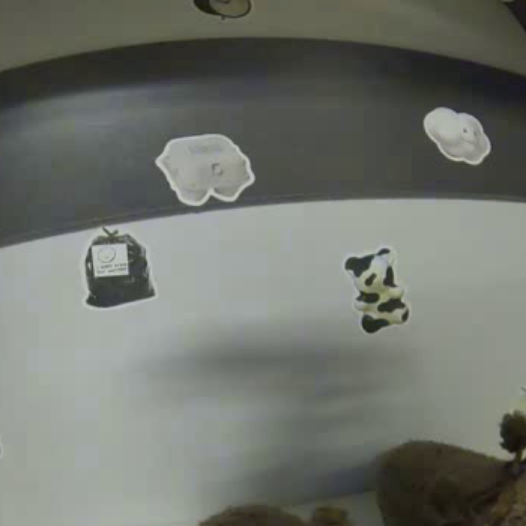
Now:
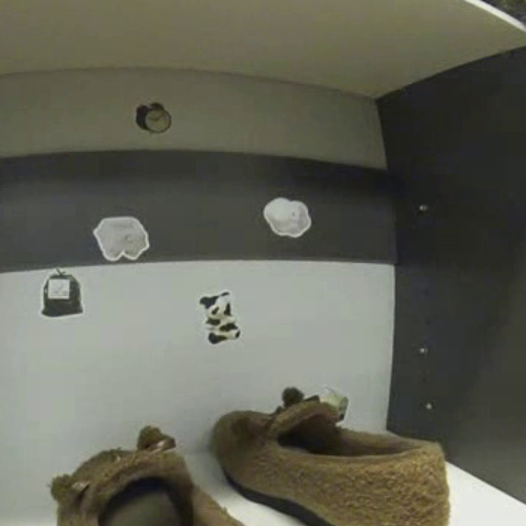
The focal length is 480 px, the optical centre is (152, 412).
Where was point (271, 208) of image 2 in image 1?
[433, 120]
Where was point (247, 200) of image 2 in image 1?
[394, 108]
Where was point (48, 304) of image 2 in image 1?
[97, 286]
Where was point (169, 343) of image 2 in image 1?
[296, 337]
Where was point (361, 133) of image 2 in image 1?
[509, 38]
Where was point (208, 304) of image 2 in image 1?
[358, 269]
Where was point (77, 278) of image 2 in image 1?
[138, 241]
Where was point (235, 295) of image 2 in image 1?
[396, 254]
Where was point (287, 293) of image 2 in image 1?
[472, 249]
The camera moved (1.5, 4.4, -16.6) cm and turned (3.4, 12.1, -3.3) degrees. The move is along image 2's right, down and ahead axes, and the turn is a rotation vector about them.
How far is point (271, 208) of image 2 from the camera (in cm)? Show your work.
In image 1: (433, 120)
Lens distortion: too large to triangulate
Estimated depth ≈ 39.9 cm
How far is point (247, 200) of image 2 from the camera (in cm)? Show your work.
In image 1: (394, 108)
Lens distortion: too large to triangulate
Estimated depth ≈ 39.3 cm
